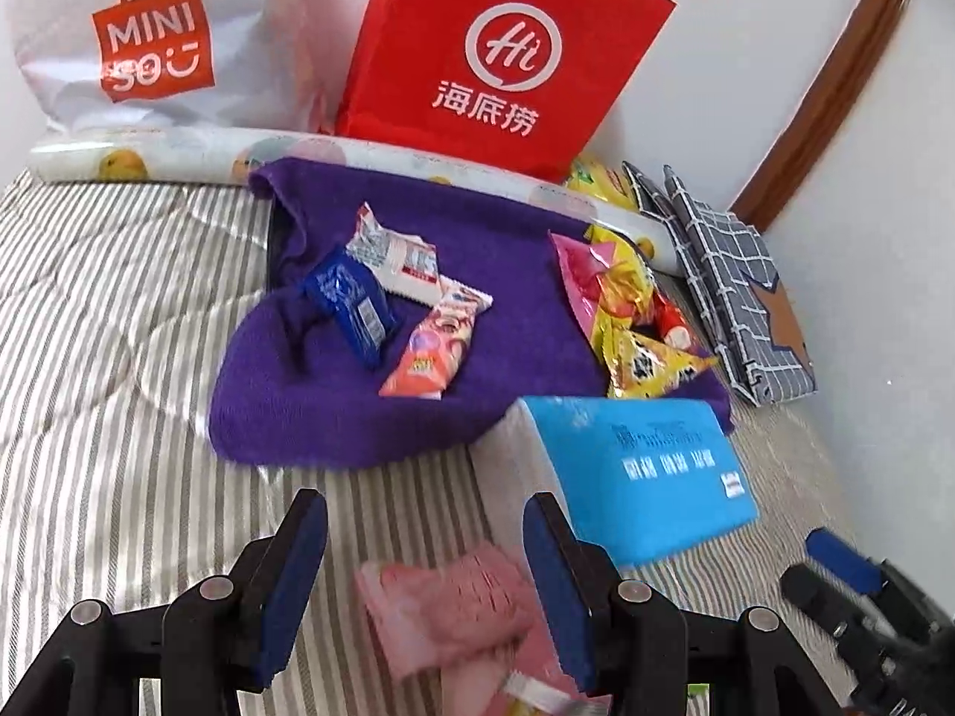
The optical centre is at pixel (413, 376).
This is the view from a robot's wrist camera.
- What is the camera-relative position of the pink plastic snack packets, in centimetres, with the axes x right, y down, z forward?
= 2.0, 9.8, 16.4
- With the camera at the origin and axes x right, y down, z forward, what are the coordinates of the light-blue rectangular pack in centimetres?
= 9.9, 4.1, 19.1
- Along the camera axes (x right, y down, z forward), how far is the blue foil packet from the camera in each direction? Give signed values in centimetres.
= -3.6, -3.8, 23.5
